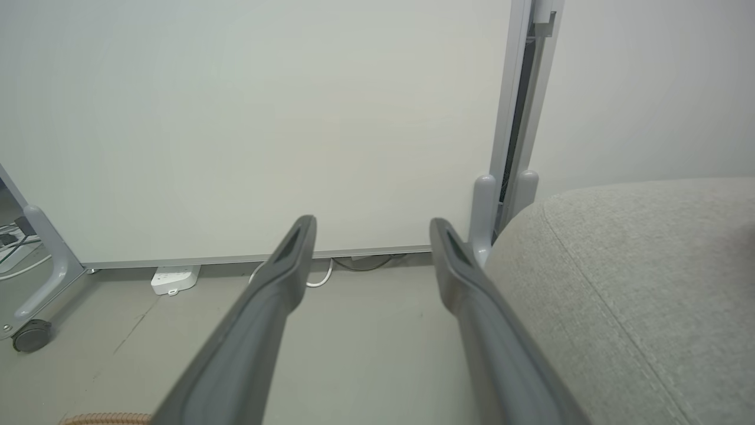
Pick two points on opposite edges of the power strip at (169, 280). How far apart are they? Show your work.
Real size ≈ 10.3 cm
Opposite edges: (151, 281), (196, 279)
Size in pixels = √((196 - 151)² + (281 - 279)²) = 45 px
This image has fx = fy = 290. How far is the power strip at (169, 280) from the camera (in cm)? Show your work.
Depth = focal length × real size / size in pixels = 290 × 10.3 / 45 = 66.4 cm
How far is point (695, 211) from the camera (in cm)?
21.8
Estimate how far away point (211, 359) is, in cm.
5.7
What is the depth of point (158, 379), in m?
0.496
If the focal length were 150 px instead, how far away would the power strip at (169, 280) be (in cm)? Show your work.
Depth = focal length × real size / size in pixels = 150 × 10.3 / 45 = 34.3 cm
